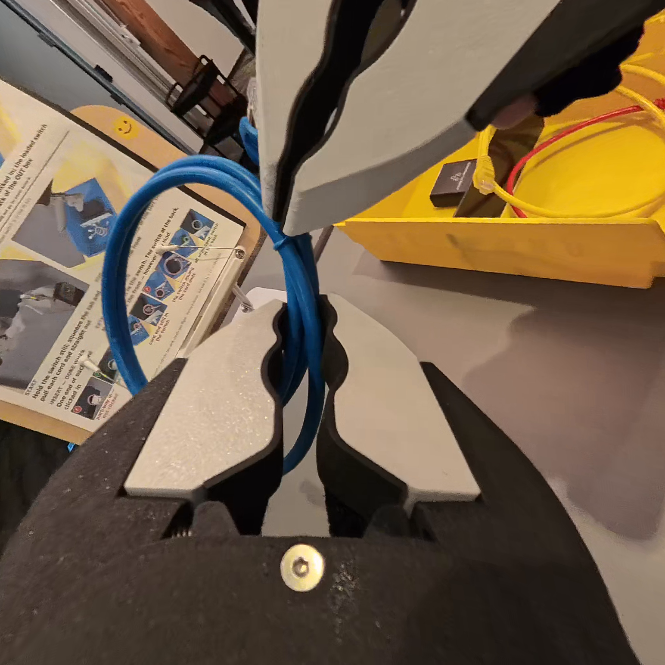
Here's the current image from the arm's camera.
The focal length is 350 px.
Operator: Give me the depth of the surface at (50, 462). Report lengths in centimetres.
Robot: 286.0 centimetres.
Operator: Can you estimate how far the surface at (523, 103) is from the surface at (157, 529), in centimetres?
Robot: 11.8 centimetres.
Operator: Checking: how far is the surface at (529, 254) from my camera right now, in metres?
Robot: 0.298 metres.
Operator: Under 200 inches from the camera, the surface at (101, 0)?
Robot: Yep.
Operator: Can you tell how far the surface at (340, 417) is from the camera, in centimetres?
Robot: 7.9 centimetres.
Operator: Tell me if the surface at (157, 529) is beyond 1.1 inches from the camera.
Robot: Yep.
